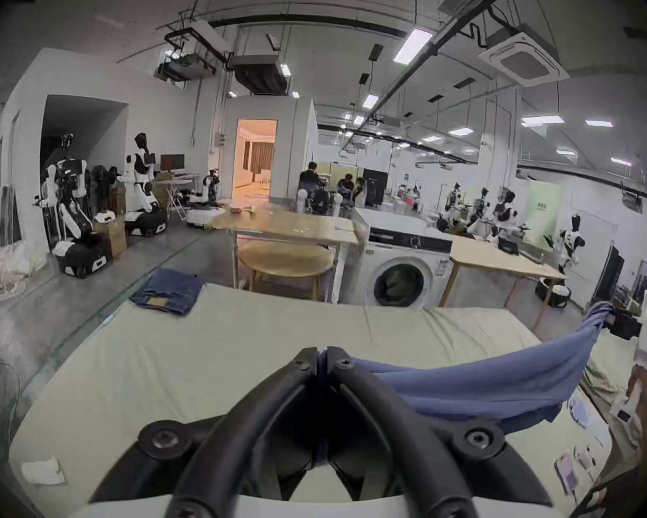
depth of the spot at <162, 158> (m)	3.52
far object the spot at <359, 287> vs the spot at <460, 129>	spot at <460, 129>
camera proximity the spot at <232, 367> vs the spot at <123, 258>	spot at <232, 367>
